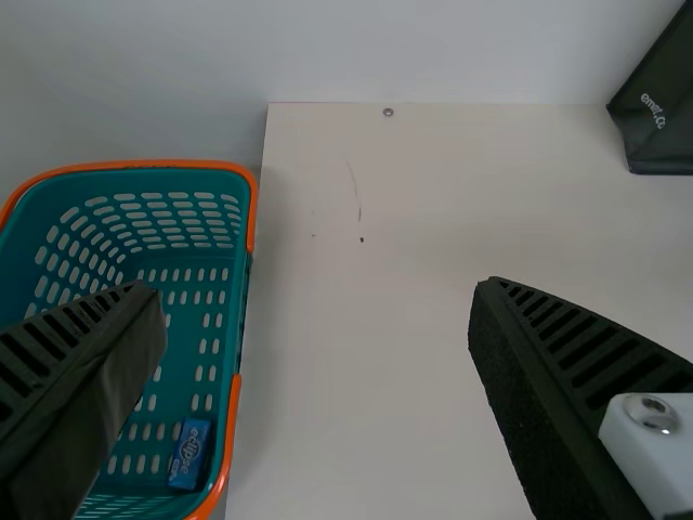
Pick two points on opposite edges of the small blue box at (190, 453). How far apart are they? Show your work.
Actual size ~ 3.8 cm
Opposite edges: (174, 449), (204, 457)
Size in the image = sqrt((204 - 174)**2 + (457 - 449)**2) = 31 px
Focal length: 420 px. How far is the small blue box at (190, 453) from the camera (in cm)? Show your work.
Depth = focal length * actual size / size in the image = 420 * 3.8 / 31 = 51.5 cm
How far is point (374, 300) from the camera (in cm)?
46.6
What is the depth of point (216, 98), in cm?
59.7
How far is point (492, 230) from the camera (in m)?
0.507
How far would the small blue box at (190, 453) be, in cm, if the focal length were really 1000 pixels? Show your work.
Depth = focal length * actual size / size in the image = 1000 * 3.8 / 31 = 122.6 cm
